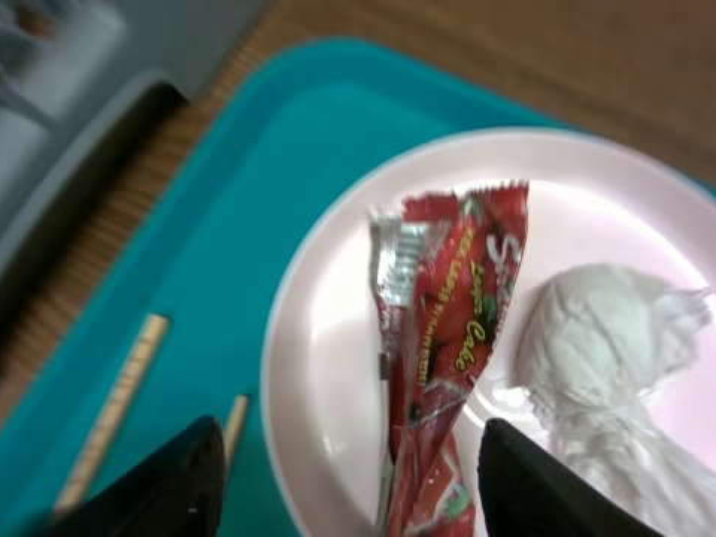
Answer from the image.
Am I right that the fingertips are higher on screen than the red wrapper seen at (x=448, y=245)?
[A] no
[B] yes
A

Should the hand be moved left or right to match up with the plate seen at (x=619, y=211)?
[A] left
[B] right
B

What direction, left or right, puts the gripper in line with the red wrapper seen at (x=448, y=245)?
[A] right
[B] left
A

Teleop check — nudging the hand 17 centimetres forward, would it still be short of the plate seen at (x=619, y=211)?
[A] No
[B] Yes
A

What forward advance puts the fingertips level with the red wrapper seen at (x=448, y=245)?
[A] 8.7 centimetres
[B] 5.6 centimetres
A

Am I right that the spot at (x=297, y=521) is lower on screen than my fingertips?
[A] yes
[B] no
A

